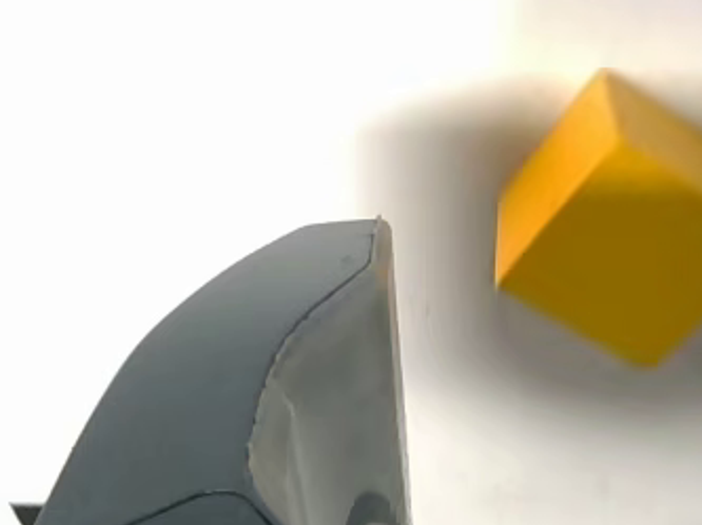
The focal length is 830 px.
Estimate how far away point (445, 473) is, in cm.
26.0
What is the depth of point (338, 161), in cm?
20.3
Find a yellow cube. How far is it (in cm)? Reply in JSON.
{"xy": [633, 228], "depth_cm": 15.9}
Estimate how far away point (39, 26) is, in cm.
19.4
